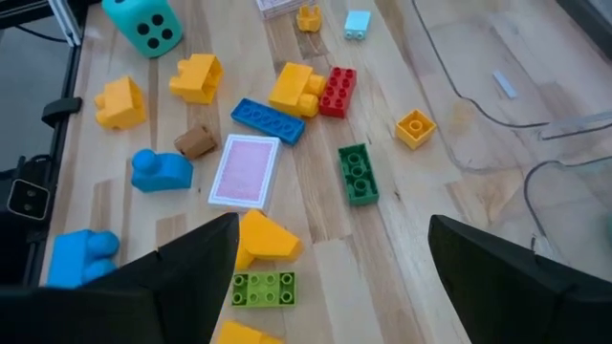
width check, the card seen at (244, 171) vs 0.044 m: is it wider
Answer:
yes
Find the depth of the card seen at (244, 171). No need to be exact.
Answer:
0.36 m
